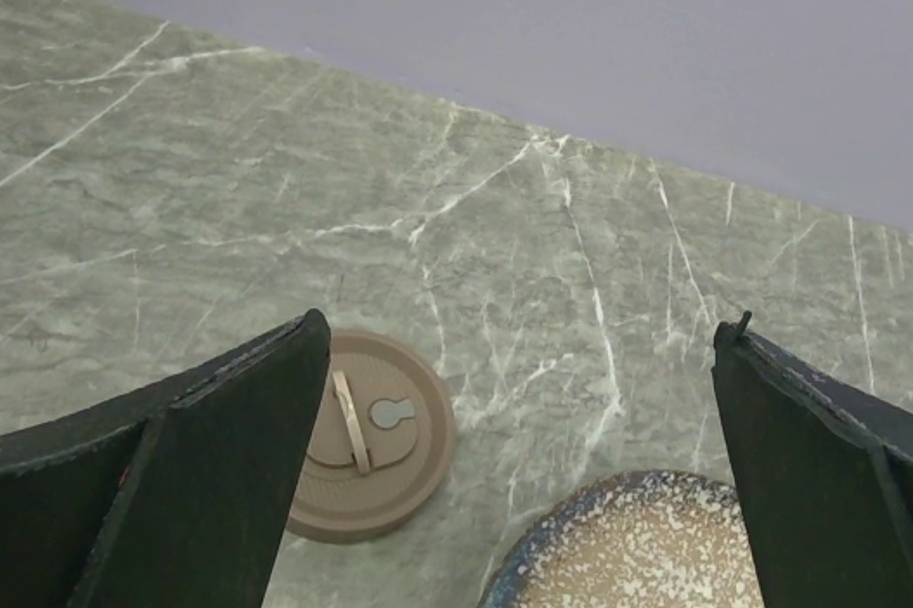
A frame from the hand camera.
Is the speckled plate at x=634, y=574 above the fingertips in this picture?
no
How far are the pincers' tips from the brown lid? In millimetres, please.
approximately 250mm
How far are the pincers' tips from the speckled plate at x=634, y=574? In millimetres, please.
approximately 294mm
